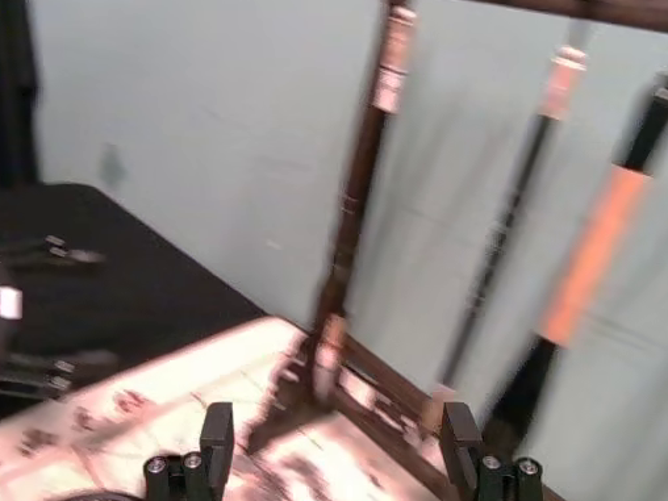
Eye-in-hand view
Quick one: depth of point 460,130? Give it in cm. Estimated at 39.4 cm.
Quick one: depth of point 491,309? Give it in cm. Estimated at 40.8 cm.
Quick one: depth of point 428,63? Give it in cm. Estimated at 39.9 cm.
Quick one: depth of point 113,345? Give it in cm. Estimated at 47.4 cm.
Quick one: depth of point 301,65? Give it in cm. Estimated at 47.7 cm.
